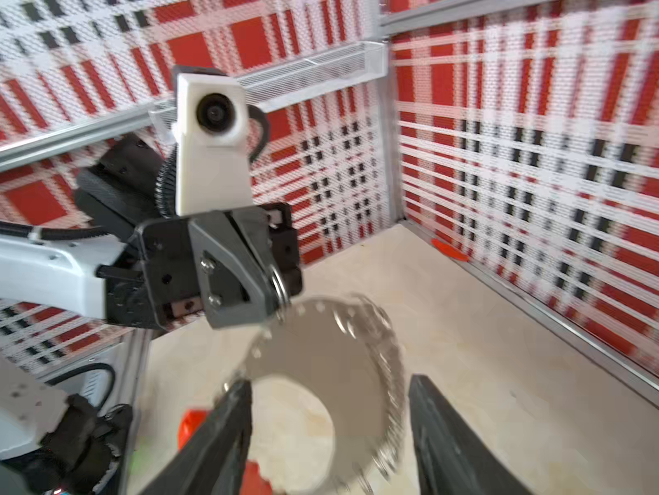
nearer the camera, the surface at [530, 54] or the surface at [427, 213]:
surface at [530, 54]
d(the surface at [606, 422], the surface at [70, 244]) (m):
0.628
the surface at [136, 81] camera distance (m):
0.502
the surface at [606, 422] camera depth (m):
0.364
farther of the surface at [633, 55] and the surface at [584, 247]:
surface at [584, 247]
